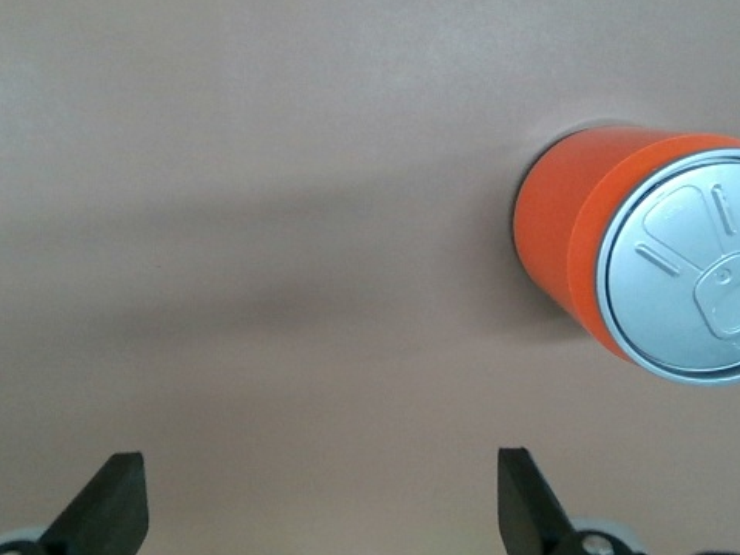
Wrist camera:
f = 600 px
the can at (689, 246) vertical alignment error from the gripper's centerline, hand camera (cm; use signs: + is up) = +3
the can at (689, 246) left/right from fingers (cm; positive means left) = -23
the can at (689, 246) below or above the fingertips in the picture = above
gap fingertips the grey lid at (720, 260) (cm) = 35
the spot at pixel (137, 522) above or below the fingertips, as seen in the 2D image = below
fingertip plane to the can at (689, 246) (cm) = 23
